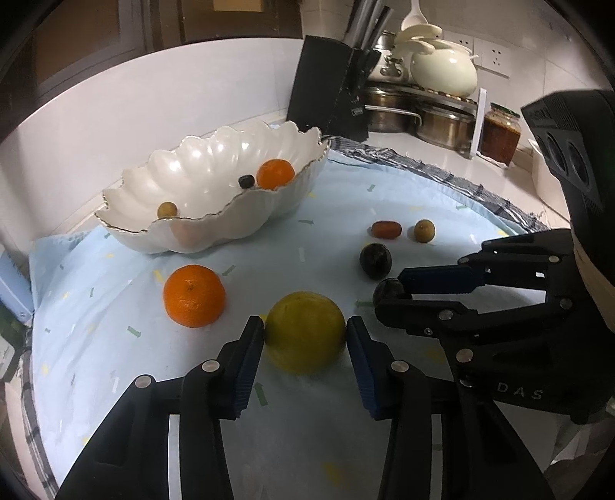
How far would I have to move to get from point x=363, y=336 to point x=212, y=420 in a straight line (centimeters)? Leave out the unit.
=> 7.2
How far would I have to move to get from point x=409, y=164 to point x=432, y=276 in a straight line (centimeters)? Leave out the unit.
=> 28.6
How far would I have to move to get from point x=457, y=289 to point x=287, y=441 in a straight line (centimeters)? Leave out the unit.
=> 13.6
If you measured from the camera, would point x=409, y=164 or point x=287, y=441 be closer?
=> point x=287, y=441
